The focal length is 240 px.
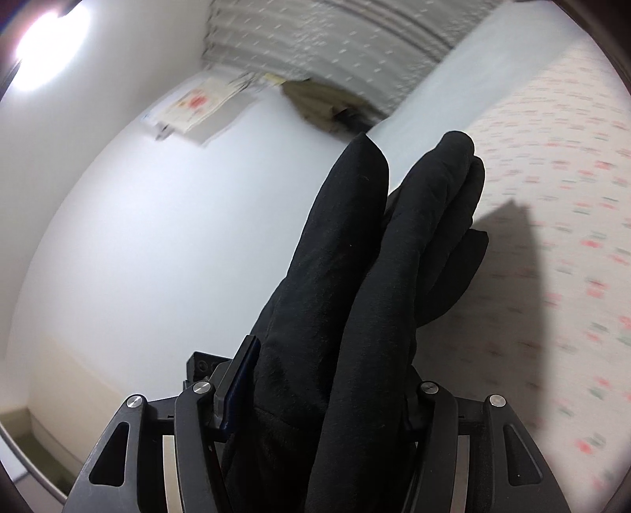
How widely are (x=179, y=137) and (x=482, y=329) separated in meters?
2.303

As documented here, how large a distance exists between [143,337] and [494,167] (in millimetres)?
1843

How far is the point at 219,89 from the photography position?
5.597 ft

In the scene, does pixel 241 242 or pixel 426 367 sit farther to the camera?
pixel 241 242

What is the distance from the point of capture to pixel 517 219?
0.692 ft

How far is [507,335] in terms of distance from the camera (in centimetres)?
17.1

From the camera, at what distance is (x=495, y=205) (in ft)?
0.843

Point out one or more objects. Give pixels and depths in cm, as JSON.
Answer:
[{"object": "olive garment", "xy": [316, 99], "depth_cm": 174.0}]

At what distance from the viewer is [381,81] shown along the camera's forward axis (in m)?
1.565

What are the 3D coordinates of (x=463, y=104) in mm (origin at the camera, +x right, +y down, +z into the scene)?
(407, -478, 461)

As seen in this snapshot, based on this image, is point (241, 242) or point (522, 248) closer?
point (522, 248)

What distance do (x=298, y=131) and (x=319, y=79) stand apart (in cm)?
60.5

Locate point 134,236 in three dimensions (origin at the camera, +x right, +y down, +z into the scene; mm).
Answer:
(-1296, -291, 1380)

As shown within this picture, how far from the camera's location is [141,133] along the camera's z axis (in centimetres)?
148.5

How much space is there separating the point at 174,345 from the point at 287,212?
4.018 feet

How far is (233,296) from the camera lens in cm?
153.1

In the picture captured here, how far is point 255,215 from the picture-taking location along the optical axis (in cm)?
167.9

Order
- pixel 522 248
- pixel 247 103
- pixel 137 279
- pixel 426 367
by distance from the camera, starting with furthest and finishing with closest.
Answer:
pixel 247 103, pixel 137 279, pixel 426 367, pixel 522 248
